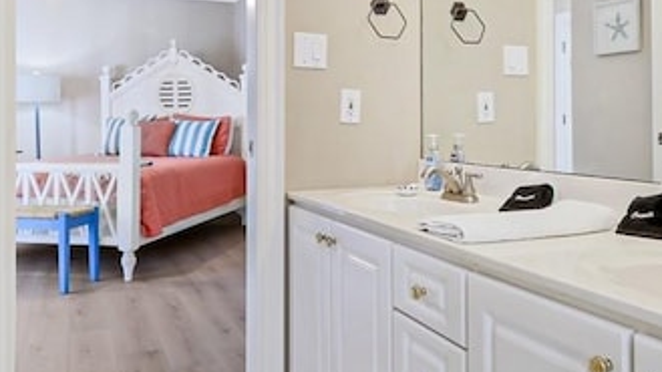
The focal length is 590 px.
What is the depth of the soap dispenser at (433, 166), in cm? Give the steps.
Edges: (433, 133), (433, 192)
Real span: about 20.3 cm
Span in the image = 192 - 133 = 59 px
Depth = focal length * real span / span in the image = 590 * 20.3 / 59 = 203.0 cm
